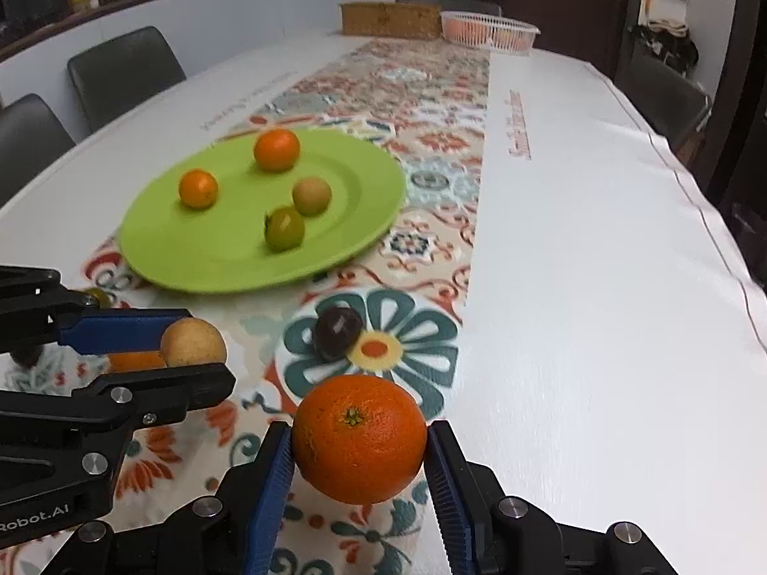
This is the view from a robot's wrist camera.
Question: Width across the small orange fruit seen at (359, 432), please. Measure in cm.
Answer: 3.8

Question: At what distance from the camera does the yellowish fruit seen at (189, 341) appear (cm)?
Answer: 13.8

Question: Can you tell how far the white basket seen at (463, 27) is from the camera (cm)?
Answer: 77.5

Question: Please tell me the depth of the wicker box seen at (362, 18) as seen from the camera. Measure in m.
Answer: 0.844

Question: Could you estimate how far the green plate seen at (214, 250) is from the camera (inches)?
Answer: 10.3

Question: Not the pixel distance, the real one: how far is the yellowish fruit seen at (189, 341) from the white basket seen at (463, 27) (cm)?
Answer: 103.3

